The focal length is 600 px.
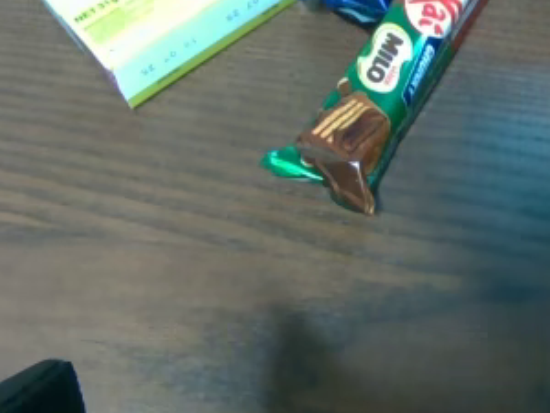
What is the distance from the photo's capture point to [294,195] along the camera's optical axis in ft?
0.65

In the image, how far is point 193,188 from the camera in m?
0.21

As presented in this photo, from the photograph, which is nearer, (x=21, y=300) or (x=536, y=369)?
(x=536, y=369)

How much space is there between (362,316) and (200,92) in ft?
0.34

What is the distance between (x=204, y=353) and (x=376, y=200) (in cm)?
7.1

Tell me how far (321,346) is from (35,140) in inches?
5.04

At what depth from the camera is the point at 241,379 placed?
177 mm

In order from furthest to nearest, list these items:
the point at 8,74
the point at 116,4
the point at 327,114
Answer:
the point at 8,74 → the point at 116,4 → the point at 327,114

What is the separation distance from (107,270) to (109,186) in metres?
0.03

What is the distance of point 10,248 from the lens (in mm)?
207

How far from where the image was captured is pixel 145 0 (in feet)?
0.69

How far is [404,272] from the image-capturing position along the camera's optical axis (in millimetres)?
182

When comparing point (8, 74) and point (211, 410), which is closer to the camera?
point (211, 410)

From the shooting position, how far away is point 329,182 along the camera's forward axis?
19.1 cm

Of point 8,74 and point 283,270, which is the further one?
point 8,74

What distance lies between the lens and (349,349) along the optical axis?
17.5cm

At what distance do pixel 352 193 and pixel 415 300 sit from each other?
3.8 cm

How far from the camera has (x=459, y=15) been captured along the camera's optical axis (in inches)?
7.84

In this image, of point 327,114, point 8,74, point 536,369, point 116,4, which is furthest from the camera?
point 8,74

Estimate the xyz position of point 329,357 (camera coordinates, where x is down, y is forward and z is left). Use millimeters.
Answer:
(44, 175, -16)

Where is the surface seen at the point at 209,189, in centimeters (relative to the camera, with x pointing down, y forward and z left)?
(-0.6, 20.5, 2.1)

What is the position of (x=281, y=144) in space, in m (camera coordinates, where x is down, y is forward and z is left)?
(-0.022, 0.208, -0.003)

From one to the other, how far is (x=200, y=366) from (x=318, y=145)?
74mm
